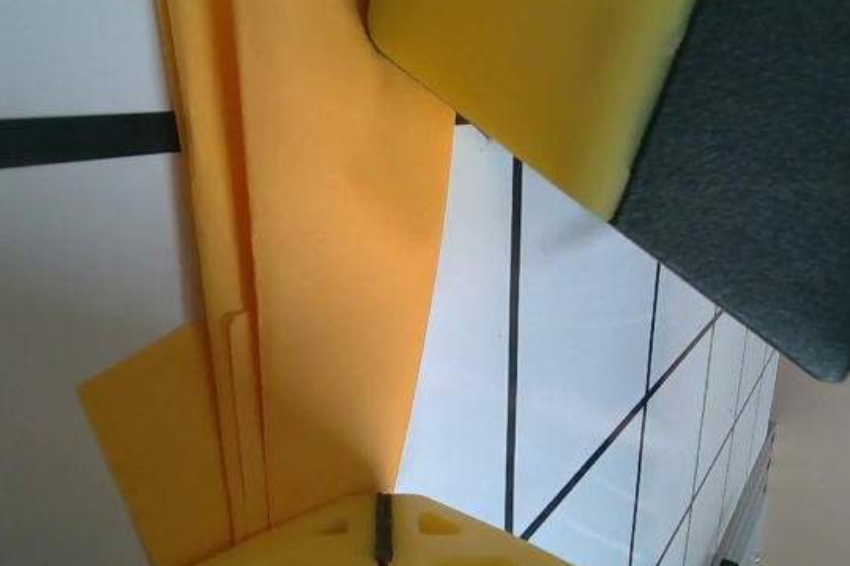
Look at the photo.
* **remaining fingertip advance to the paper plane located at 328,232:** 7 mm
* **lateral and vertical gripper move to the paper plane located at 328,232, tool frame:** left 7 mm and up 44 mm
